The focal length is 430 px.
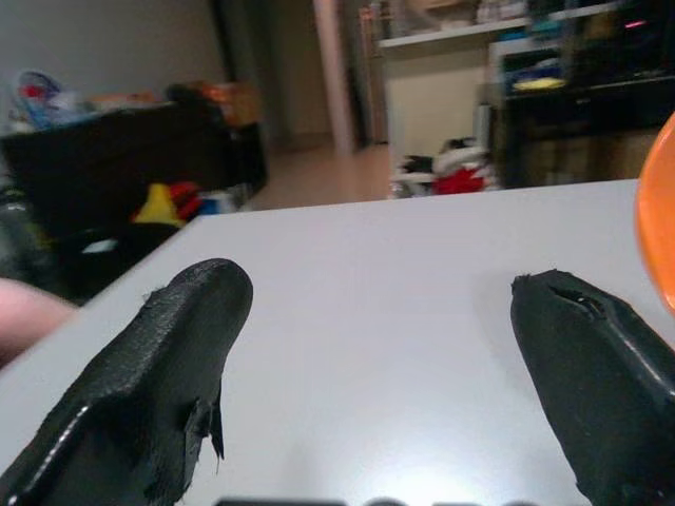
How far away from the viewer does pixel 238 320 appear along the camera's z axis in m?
0.096

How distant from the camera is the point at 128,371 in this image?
2.37 inches

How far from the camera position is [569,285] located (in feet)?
0.268

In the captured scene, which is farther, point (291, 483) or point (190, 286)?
point (291, 483)

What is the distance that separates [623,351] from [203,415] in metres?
0.069

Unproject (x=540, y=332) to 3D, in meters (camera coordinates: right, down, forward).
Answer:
(0.041, 0.016, 0.087)

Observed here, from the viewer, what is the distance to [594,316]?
0.238ft

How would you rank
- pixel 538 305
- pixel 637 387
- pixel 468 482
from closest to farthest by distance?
pixel 637 387 → pixel 538 305 → pixel 468 482

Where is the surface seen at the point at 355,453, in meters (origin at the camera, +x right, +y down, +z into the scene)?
(0.011, 0.127, 0.276)

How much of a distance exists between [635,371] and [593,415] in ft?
0.043

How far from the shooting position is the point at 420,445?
10.76 inches

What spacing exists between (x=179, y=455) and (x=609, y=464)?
69 millimetres

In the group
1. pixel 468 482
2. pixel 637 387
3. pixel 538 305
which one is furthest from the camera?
pixel 468 482

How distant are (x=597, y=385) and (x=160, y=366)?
6.9 cm

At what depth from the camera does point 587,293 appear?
0.252 ft

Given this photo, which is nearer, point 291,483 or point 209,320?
point 209,320

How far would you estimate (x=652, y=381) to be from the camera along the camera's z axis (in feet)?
0.204

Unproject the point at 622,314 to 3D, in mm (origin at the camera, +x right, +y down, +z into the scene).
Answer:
(47, 10, 70)

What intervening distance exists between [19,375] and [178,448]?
0.470 m

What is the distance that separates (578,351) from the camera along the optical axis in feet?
0.247

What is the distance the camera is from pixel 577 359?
2.97 inches
